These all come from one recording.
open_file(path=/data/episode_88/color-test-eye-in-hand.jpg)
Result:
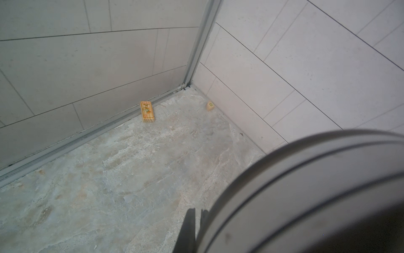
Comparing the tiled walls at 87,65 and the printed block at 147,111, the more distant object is the printed block.
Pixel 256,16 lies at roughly 0.361 m from the camera.
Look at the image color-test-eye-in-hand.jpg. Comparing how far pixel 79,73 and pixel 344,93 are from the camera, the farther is pixel 344,93.
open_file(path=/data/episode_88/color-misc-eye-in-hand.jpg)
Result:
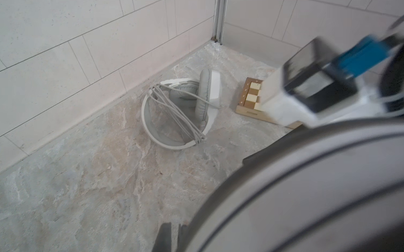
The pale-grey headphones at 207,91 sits 0.403 m from the camera.
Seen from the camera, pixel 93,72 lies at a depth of 0.470 m.
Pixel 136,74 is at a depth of 0.589 m.
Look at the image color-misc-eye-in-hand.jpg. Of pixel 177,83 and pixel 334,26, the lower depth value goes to pixel 177,83.
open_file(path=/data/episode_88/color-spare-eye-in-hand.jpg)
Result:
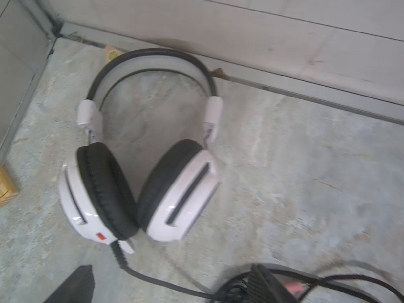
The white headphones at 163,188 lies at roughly 0.180 m from the camera.
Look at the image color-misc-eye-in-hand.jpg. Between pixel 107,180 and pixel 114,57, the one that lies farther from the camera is pixel 114,57.
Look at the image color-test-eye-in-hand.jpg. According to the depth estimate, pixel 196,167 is 0.373 m from the camera.
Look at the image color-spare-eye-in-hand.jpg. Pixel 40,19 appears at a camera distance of 0.312 m.
